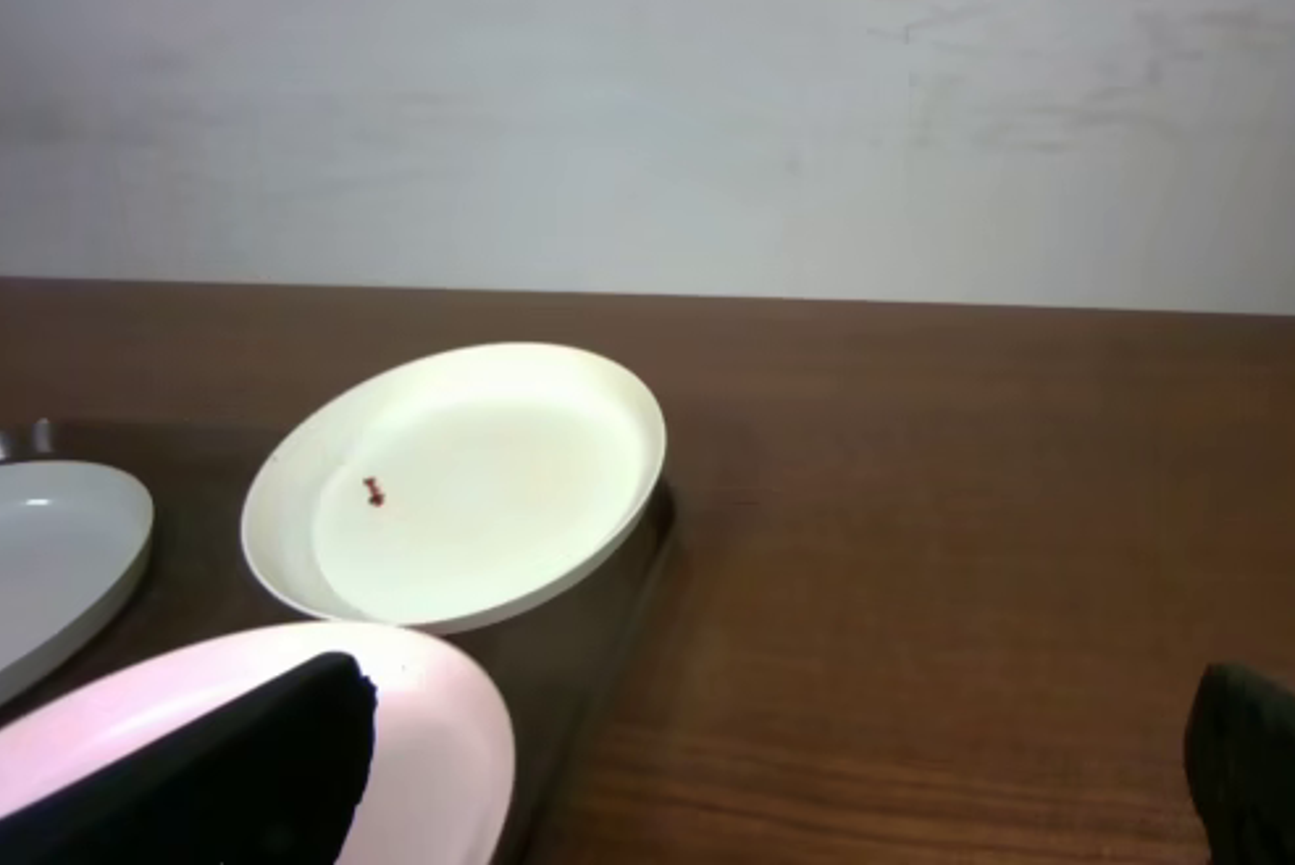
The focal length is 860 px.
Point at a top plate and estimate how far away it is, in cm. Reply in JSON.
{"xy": [453, 492], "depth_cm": 40.8}
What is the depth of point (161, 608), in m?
0.356
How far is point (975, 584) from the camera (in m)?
0.358
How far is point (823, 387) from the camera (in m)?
0.511
